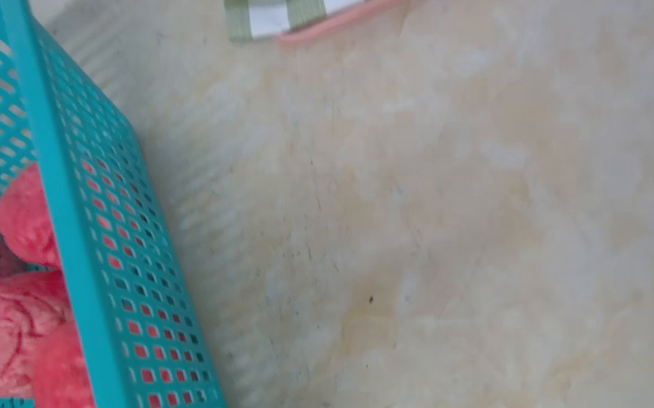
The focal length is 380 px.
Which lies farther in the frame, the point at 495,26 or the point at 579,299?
the point at 495,26

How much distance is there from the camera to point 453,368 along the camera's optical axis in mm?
177

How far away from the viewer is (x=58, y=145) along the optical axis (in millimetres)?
164

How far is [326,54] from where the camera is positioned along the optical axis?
0.255 m

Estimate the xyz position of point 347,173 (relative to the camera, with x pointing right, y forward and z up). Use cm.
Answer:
(1.3, 22.5, 1.6)

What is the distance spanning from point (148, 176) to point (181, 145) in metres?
0.030

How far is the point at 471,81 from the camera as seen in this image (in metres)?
0.213

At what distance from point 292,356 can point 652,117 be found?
8.52 inches

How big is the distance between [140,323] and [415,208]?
145 millimetres

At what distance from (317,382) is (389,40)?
0.195m

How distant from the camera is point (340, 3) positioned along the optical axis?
24.5 cm

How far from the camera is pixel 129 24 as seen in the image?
325 millimetres

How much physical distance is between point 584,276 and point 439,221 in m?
0.073

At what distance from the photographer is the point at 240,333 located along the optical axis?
223mm

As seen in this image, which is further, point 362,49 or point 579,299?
point 362,49

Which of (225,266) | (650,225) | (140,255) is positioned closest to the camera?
(650,225)

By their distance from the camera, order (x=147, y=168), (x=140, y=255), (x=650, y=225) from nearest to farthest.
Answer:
(x=650, y=225), (x=140, y=255), (x=147, y=168)

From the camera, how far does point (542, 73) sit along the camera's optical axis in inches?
7.87

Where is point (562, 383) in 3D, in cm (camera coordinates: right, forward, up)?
(10.9, 15.9, -7.7)

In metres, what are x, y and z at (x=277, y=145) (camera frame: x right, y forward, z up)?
(-0.030, 0.248, 0.033)

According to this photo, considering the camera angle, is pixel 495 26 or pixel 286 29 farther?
pixel 286 29

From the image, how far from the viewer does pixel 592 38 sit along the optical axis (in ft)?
0.641

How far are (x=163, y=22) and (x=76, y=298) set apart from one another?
237mm
